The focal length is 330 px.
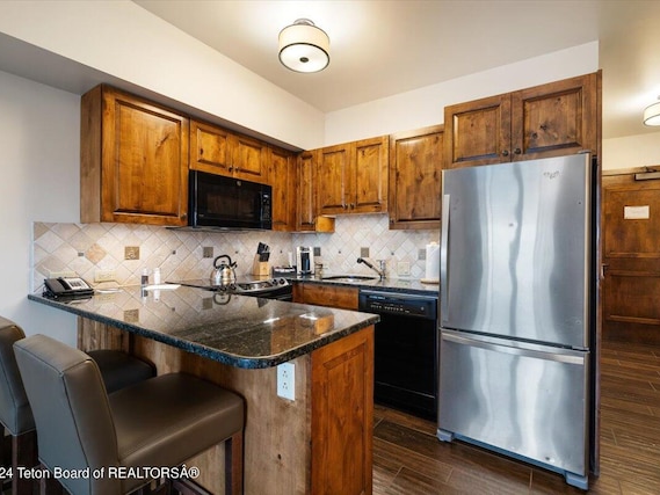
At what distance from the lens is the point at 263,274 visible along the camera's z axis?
3.23 meters

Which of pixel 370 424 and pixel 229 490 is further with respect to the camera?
pixel 370 424

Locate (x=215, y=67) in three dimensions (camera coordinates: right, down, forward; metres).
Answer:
(-0.84, -1.32, 2.44)

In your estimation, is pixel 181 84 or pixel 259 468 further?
pixel 181 84

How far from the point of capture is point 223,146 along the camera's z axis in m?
2.65

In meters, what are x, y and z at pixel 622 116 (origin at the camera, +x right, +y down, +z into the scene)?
(3.20, -1.43, 3.49)

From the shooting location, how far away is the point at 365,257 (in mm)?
3243

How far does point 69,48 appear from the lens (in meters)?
1.75

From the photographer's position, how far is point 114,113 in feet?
6.68

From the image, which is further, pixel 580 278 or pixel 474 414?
pixel 474 414

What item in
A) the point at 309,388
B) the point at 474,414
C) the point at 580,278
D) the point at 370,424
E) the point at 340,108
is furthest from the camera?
the point at 340,108

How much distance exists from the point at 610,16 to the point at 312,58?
1.83 metres

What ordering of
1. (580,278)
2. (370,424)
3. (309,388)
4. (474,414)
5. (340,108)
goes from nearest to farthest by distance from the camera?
1. (309,388)
2. (370,424)
3. (580,278)
4. (474,414)
5. (340,108)

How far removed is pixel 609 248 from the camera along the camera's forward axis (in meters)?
4.21

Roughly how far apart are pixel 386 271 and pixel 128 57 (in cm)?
246

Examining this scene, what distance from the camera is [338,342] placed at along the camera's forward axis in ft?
3.83

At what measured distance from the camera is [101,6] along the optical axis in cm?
185

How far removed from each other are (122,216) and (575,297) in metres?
2.62

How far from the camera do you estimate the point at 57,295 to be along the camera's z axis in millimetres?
1911

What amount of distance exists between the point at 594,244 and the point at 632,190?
356 cm

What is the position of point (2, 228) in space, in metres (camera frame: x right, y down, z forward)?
(-1.84, -0.10, 1.92)

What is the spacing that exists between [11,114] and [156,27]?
3.19 feet

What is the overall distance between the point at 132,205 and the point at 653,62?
391 centimetres
